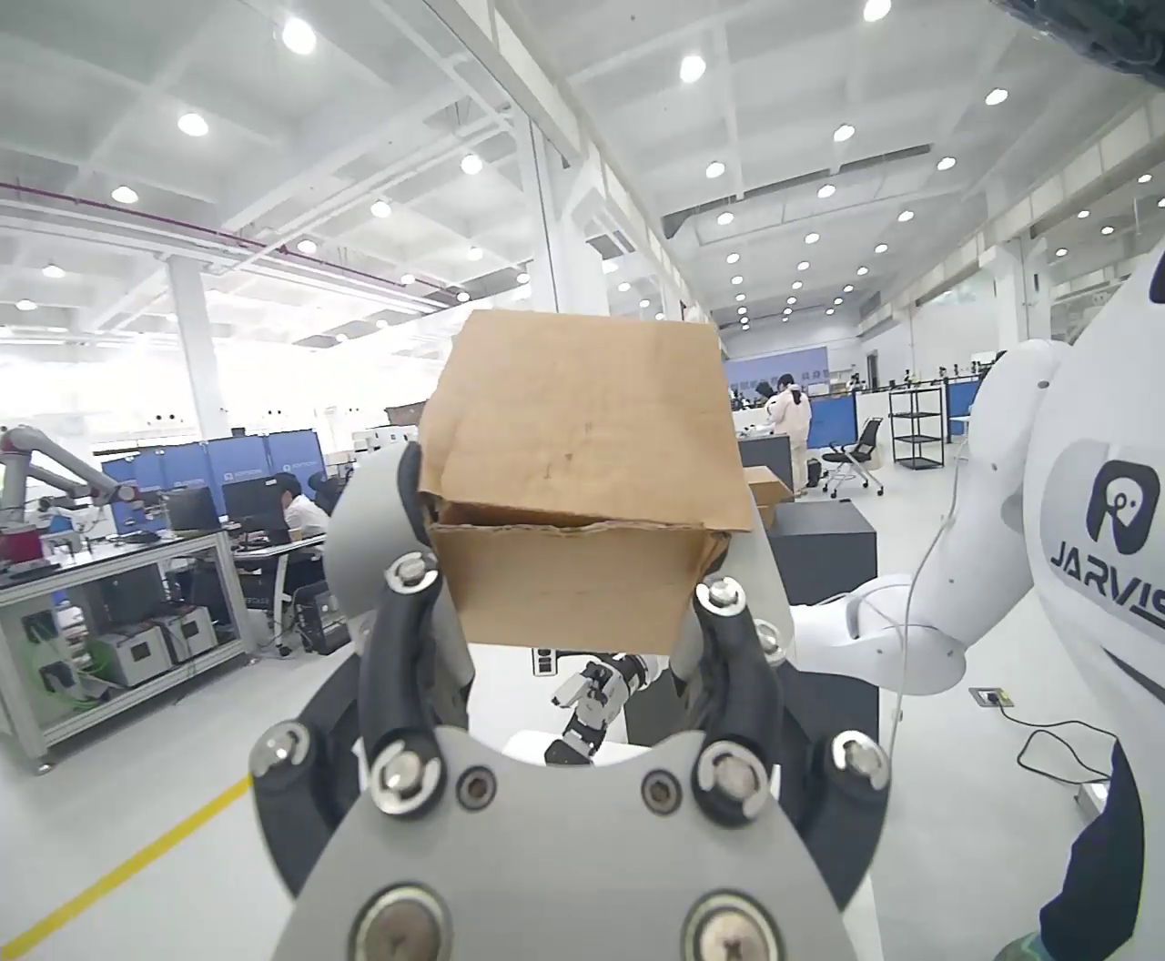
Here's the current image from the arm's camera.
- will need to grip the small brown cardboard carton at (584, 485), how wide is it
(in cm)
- About 7.4 centimetres.
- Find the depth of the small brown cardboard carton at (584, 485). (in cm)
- About 9.9 centimetres.
